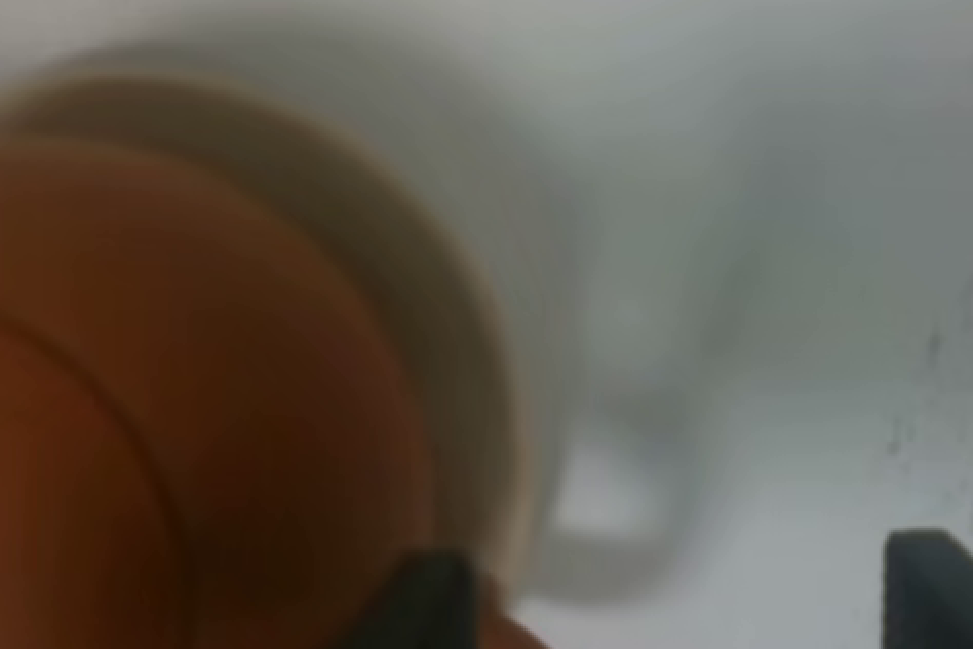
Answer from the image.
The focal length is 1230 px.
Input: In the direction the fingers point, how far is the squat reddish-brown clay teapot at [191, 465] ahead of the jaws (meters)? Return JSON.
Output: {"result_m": 0.008}
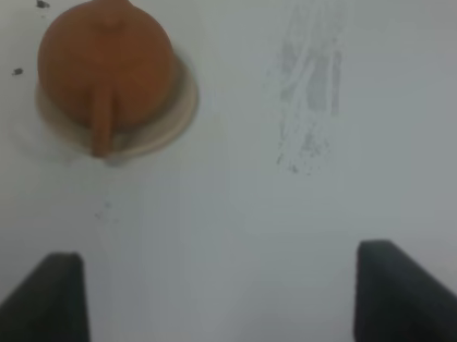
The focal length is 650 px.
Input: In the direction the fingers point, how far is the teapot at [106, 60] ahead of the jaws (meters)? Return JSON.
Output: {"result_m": 0.279}
